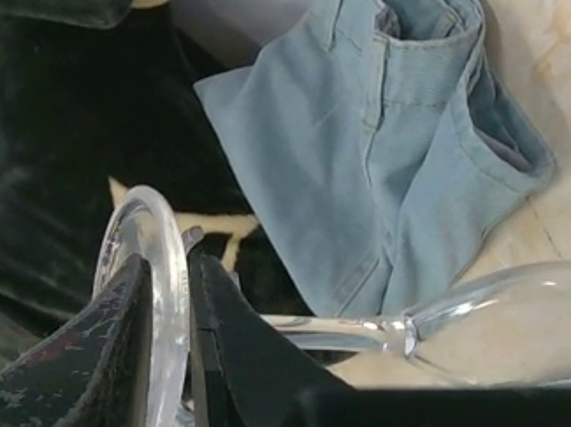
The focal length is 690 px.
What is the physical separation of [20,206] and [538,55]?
364 mm

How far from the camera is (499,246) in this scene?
408 mm

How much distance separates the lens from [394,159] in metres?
0.42

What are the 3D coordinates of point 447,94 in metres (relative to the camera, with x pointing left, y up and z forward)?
(-0.089, 0.067, 0.395)

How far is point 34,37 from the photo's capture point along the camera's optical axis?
0.47m

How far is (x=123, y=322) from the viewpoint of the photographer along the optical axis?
104mm

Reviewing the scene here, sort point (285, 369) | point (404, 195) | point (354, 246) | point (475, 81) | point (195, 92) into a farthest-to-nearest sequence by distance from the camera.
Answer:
1. point (195, 92)
2. point (354, 246)
3. point (404, 195)
4. point (475, 81)
5. point (285, 369)

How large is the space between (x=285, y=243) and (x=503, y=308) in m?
0.14

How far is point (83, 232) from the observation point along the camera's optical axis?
48.1cm

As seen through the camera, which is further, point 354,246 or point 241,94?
point 241,94

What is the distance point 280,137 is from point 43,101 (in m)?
0.17

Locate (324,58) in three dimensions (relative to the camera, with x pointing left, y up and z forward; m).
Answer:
(-0.028, 0.115, 0.513)

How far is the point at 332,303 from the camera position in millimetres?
445

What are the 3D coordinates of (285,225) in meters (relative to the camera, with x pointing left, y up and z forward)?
(0.001, -0.008, 0.465)

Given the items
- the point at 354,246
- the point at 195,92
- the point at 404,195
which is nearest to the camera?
the point at 404,195

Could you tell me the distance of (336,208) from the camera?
0.47 metres

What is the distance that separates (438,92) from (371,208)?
0.10 m

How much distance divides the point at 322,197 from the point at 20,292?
25.5cm

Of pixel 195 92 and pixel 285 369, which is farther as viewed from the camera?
pixel 195 92

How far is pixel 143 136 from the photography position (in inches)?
19.04

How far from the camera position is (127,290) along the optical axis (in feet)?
0.39

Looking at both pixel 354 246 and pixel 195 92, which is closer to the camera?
pixel 354 246

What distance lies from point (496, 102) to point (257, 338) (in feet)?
1.14
